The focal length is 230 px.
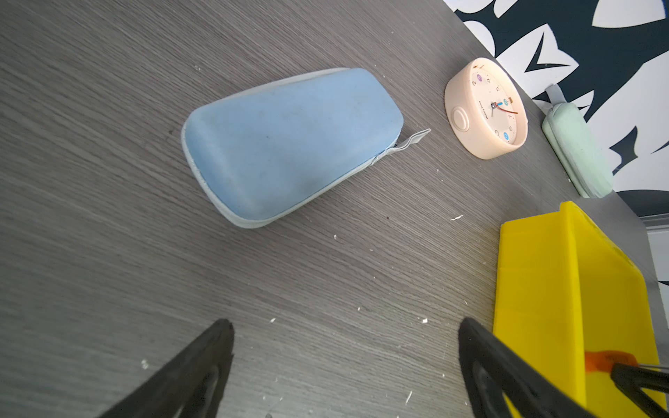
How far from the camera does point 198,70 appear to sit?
0.571 ft

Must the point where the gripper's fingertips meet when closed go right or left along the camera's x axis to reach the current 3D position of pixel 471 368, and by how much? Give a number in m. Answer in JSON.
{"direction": "right", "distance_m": 0.049}

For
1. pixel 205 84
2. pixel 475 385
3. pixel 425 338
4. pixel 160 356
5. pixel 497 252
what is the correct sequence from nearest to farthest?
pixel 475 385 → pixel 160 356 → pixel 205 84 → pixel 425 338 → pixel 497 252

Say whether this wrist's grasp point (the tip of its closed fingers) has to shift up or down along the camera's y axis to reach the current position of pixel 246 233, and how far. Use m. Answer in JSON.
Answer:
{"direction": "up", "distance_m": 0.032}

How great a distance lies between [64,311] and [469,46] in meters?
0.541

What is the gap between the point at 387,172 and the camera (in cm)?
23.6

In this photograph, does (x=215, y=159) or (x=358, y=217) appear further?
(x=358, y=217)

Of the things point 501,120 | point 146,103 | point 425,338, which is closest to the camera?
point 146,103

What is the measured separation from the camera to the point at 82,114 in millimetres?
137

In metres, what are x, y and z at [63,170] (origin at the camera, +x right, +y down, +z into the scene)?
(-0.150, -0.017, 0.128)

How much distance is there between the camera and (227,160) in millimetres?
129

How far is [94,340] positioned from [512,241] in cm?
37.0

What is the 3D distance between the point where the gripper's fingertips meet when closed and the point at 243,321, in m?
0.084

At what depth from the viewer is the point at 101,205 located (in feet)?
0.431

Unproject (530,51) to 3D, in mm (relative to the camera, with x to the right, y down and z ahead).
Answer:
(353, -262, 429)

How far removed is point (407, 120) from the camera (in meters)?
0.271

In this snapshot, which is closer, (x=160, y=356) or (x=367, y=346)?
(x=160, y=356)

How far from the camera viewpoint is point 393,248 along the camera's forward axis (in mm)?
218

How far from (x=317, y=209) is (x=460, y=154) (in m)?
0.218

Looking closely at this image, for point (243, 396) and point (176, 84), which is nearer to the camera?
point (243, 396)

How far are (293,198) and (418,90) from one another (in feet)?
0.775

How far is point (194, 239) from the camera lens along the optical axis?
148mm

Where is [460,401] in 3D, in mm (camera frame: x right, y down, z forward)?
(112, 170, 215)

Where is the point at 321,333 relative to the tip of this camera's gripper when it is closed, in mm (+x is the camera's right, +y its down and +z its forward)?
(-12, 38, 77)

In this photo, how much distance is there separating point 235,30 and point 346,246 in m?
0.193

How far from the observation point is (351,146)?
174 mm

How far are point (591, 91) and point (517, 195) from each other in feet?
0.980
